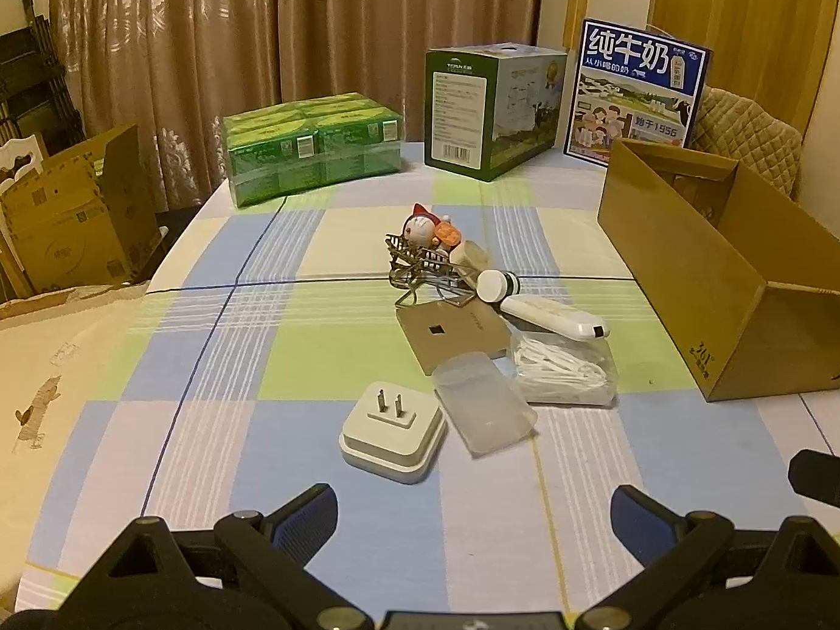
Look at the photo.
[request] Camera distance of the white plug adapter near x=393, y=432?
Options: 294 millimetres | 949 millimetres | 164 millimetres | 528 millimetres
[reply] 294 millimetres
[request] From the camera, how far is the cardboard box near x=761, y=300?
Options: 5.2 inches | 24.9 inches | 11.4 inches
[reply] 11.4 inches
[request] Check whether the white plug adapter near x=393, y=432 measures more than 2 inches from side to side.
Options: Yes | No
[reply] Yes
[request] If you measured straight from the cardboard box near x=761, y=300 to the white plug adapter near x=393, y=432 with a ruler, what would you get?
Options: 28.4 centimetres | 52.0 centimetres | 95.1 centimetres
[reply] 28.4 centimetres
